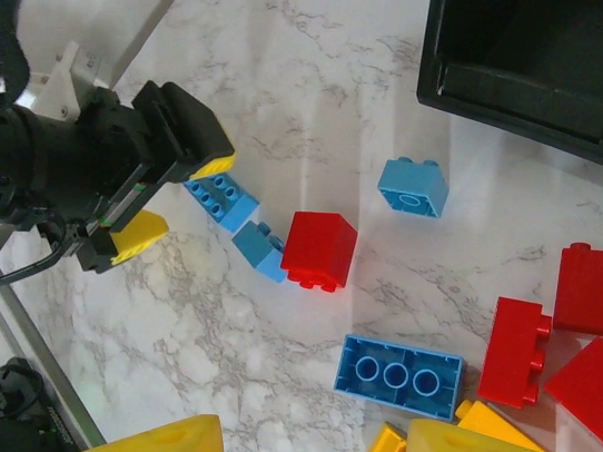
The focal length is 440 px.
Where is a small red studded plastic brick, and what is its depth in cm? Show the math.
Position in the image: (514, 362)
Edges: (505, 404), (526, 301)
Size in the image = sqrt((526 - 505)**2 + (404 - 301)**2) = 105 px
True size ~ 4.7 cm
Distance = focal length * true size / size in the image = 440 * 4.7 / 105 = 19.7 cm
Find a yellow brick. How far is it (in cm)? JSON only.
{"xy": [476, 418], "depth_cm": 19.5}
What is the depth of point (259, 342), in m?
0.296
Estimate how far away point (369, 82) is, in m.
0.321
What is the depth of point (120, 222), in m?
0.257
